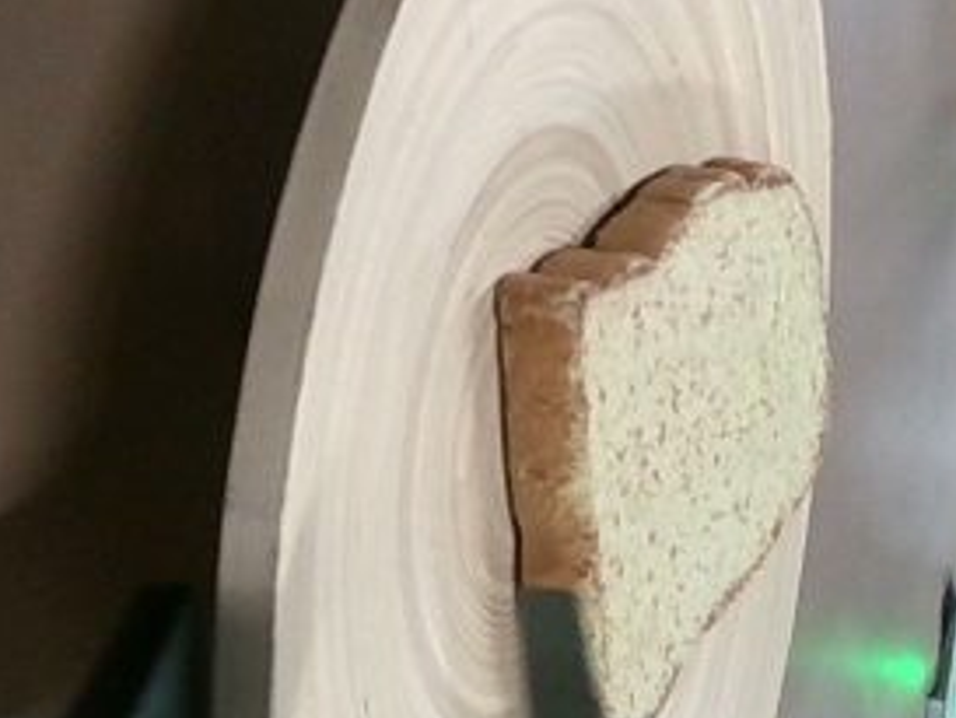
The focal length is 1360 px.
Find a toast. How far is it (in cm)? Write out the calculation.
Pixel: (674, 418)
Edge pixels: (653, 176), (679, 673)
Apparent size = sqrt((679 - 653)**2 + (673 - 176)**2) = 498 px
True size ~ 12.0 cm
Depth = focal length * true size / apparent size = 1360 * 12.0 / 498 = 32.8 cm
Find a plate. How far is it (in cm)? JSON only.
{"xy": [467, 401], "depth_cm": 26.8}
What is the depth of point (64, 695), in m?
0.193
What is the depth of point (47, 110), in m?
0.182
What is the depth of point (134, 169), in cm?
19.8
